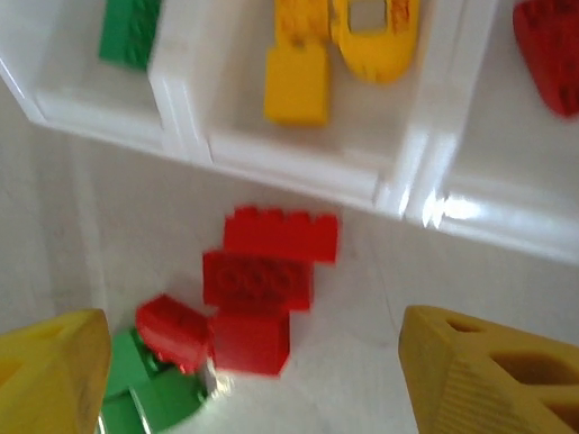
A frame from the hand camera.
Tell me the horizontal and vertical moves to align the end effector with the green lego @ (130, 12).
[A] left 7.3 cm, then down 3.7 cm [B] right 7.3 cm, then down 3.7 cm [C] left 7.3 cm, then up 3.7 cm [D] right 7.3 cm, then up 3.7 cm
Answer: C
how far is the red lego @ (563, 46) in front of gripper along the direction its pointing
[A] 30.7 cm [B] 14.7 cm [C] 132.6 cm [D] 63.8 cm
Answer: B
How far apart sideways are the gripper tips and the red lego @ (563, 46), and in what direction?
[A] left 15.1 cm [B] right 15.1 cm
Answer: B
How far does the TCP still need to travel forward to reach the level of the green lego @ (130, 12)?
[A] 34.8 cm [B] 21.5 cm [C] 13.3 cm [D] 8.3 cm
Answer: B
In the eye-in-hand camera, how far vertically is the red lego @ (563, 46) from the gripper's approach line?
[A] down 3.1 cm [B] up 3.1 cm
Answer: B
